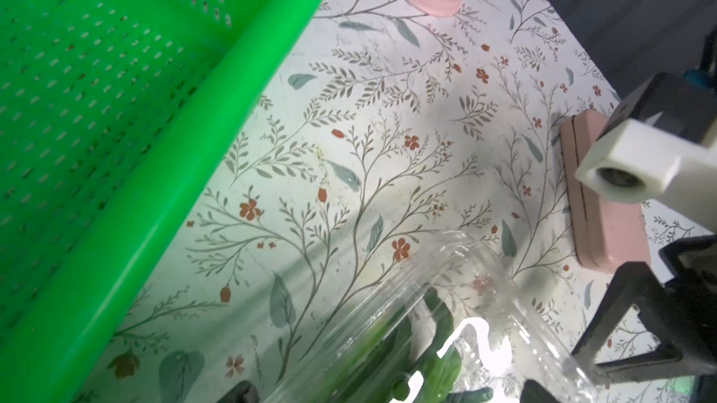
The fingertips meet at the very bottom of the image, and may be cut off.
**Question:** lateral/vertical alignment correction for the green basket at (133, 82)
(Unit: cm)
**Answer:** left: 15.5, then up: 9.4

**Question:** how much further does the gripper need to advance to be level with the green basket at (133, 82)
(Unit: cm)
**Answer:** 12.6

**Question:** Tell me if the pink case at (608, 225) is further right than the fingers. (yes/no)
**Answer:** Yes

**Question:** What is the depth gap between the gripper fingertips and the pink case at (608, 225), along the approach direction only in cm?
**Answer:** 16.9

